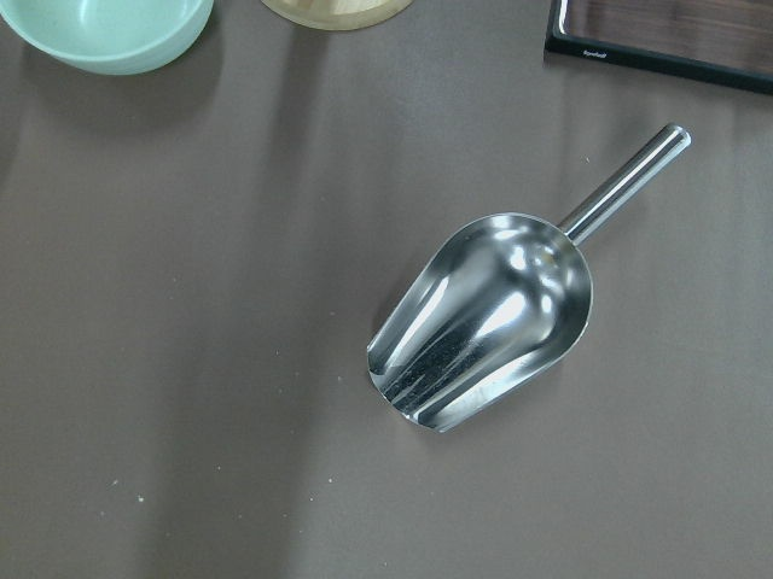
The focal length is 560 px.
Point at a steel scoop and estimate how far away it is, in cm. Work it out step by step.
Position in the image: (483, 319)
Edge pixels: (502, 213), (580, 335)
Size in pixels = √((580 - 502)² + (335 - 213)²) = 145 px
Real size ≈ 8.6 cm
Distance = focal length × real size / size in pixels = 560 × 8.6 / 145 = 33.2 cm
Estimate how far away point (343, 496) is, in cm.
35.2
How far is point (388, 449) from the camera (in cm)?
35.6
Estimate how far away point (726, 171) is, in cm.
38.5
